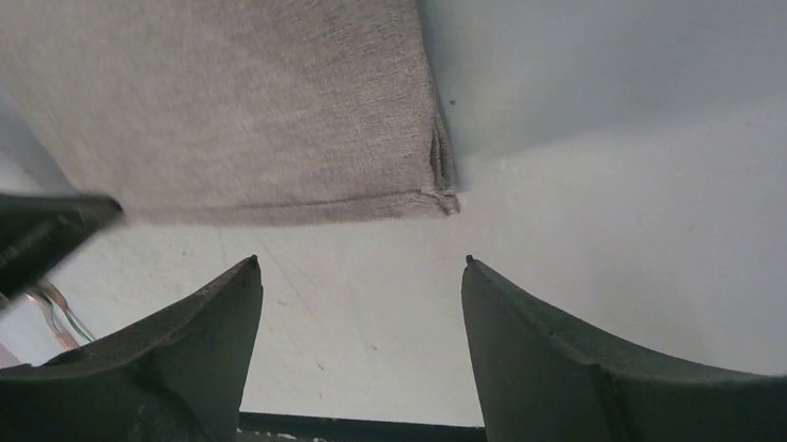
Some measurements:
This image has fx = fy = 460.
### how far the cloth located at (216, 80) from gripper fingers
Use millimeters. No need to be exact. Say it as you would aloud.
One hundred fourteen millimetres.

